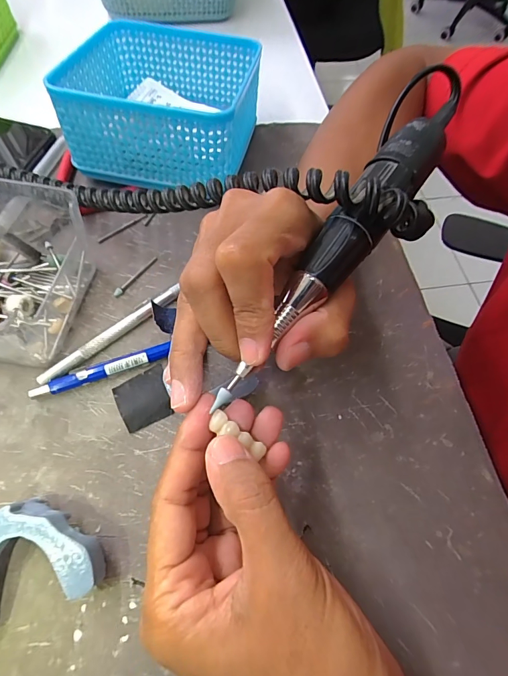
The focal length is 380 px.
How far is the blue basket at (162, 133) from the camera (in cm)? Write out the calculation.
Opposite edges: (44, 82), (259, 82)
Real size ~ 17.0 cm
Size in the image = 259 - 44 = 215 px
Distance = focal length * real size / size in the image = 380 * 17.0 / 215 = 30.0 cm
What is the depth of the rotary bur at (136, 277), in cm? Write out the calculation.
Opposite edges: (114, 296), (157, 260)
Real size ~ 4.0 cm
Size in the image = sqrt((157 - 114)**2 + (296 - 260)**2) = 56 px
Distance = focal length * real size / size in the image = 380 * 4.0 / 56 = 27.1 cm
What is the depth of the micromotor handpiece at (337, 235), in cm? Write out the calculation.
Opposite edges: (412, 87), (211, 413)
Real size ~ 17.3 cm
Size in the image = sqrt((412 - 211)**2 + (413 - 87)**2) = 383 px
Distance = focal length * real size / size in the image = 380 * 17.3 / 383 = 17.2 cm
